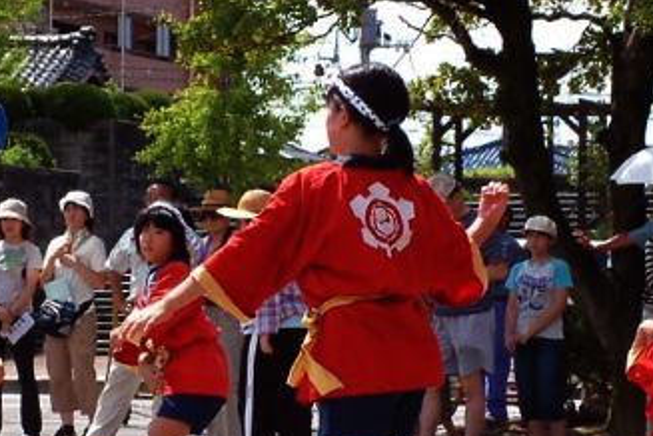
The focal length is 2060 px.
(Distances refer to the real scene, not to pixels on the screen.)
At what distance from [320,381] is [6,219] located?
29.6ft

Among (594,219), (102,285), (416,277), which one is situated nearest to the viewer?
(416,277)

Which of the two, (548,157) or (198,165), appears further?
(198,165)

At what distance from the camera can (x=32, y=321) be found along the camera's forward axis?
14.3 m

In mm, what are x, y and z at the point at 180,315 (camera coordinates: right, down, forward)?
(-607, 403, 8565)

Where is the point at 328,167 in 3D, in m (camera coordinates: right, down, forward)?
(0.01, -0.14, 5.88)

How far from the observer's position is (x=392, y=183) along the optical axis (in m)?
5.86

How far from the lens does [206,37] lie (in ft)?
51.5

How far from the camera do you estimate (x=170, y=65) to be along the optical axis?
194ft

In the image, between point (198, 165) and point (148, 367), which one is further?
point (198, 165)

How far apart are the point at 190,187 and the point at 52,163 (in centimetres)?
461

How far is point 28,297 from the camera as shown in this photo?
14.3 m

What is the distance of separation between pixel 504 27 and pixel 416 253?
359 inches

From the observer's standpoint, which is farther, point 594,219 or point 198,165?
point 198,165

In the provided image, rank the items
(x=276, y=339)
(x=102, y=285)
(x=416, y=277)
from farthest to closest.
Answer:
(x=102, y=285), (x=276, y=339), (x=416, y=277)

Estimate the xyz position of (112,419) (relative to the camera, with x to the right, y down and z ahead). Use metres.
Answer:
(-1.35, 1.26, 12.92)

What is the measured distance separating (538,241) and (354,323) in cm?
726

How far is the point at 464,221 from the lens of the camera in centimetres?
1351

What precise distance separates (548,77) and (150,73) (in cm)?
4226

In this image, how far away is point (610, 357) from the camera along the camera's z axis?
14845 mm

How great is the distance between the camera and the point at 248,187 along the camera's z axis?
115ft

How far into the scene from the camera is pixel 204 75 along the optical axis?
33.6m

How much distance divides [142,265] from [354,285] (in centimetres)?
701
